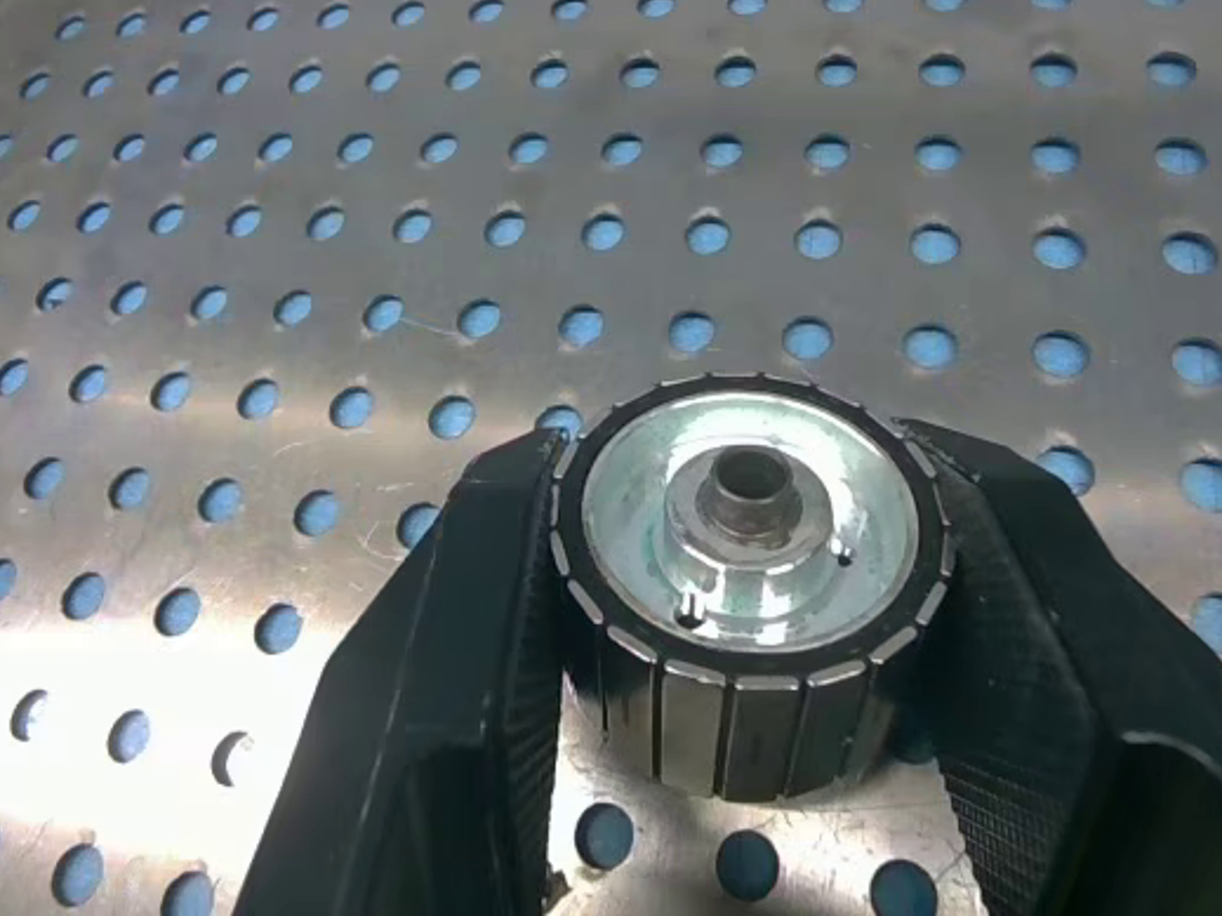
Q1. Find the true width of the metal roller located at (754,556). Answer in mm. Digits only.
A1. 32

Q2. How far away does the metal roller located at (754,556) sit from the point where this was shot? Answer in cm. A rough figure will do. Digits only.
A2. 8

